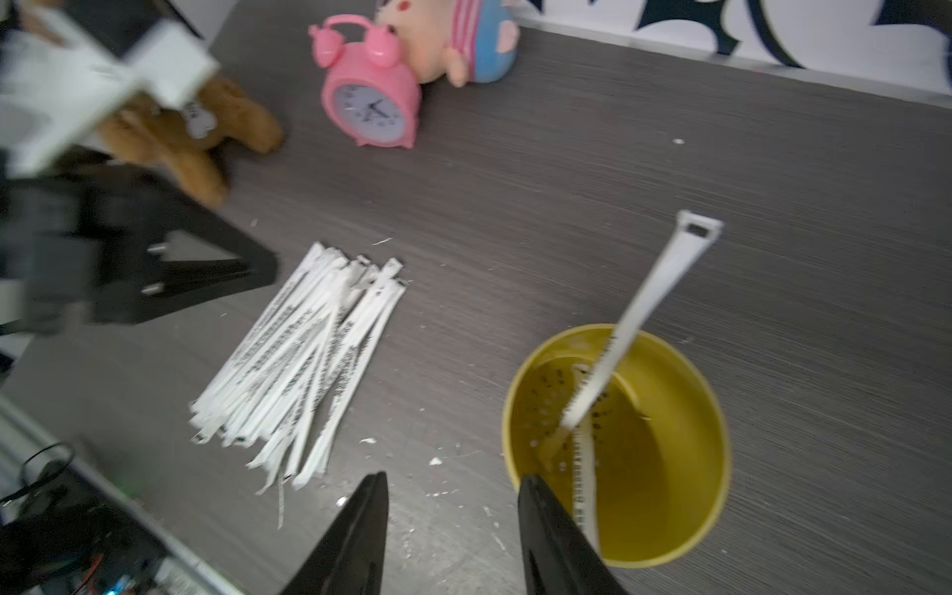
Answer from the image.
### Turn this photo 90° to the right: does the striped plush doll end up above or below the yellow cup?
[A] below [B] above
[B] above

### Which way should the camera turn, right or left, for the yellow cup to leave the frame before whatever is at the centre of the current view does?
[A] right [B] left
[B] left

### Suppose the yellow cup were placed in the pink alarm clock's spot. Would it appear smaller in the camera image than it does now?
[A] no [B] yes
[B] yes

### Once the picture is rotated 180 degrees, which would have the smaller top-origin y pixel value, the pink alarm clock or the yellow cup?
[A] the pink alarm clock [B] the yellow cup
[B] the yellow cup

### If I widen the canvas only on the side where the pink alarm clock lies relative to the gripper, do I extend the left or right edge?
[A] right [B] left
[B] left

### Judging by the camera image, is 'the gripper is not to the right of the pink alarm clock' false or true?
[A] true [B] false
[B] false

